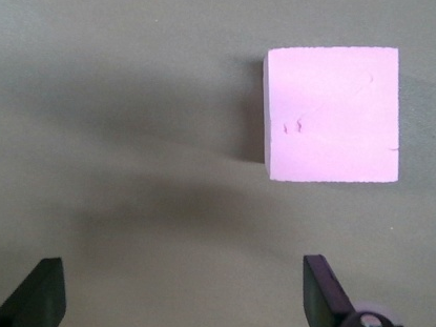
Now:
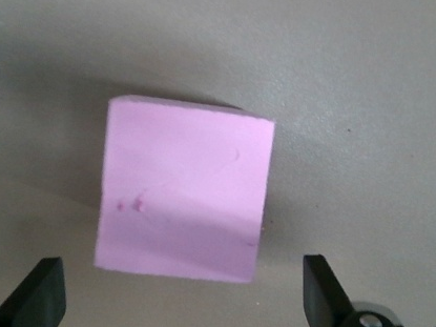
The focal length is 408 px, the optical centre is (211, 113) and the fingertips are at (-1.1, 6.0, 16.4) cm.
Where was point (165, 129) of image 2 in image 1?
[311, 66]
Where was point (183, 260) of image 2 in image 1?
[339, 167]
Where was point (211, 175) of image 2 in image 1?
[353, 96]
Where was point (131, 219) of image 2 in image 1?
[294, 138]
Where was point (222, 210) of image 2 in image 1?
[365, 124]
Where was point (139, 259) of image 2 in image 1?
[304, 169]
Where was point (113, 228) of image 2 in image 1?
[282, 147]
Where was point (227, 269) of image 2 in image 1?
[376, 171]
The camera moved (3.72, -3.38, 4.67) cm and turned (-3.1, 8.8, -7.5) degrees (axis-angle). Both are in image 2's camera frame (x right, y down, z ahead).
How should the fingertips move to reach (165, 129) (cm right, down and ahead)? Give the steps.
Match in image 1: (311, 66)
Lens distortion: small
Without the rotation = (311, 66) rotated by (3.1, -8.8, 7.5) degrees = (254, 54)
Disparity in x = 254 - 165 = 89 px
Pixels from centre = 254 - 211 = 43 px
Depth = (focal length * move right - pixels from centre * move ahead) / disparity = (408 * 3.72 - 43 * 4.67) / 89 = (1517.76 - 200.81) / 89 = 1316.95 / 89 = 14.8 cm
Right of the camera = (x - centre x) * depth / focal length = (165 - 211) * 14.8 / 408 = -1.7 cm
Down from the camera = (y - centre y) * depth / focal length = (129 - 113) * 14.8 / 408 = 0.6 cm
From the fingertips = (right, down, depth) - fingertips = (-1.7, 0.6, 14.8) - (-1.1, 6.0, 16.4) = (-0.6, -5.4, -1.6) cm
Between the fingers? no
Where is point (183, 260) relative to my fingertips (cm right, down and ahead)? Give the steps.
Match in image 1: (339, 167)
Lens distortion: small
Without the rotation = (339, 167) rotated by (3.1, -8.8, 7.5) degrees = (266, 155)
Disparity in y = 155 - 260 = -105 px
Pixels from centre = 155 - 113 = 42 px
Depth = (focal length * move down - pixels from centre * move ahead) / disparity = (408 * (-3.38) - 42 * 4.67) / (-105) = (-1379.04 - 196.14) / (-105) = -1575.18 / (-105) = 15.0 cm
Right of the camera = (x - centre x) * depth / focal length = (183 - 211) * 15.0 / 408 = -1.0 cm
Down from the camera = (y - centre y) * depth / focal length = (260 - 113) * 15.0 / 408 = 5.4 cm
From the fingertips = (right, down, depth) - fingertips = (-1.0, 5.4, 15.0) - (-1.1, 6.0, 16.4) = (0.1, -0.6, -1.4) cm
Between the fingers? yes
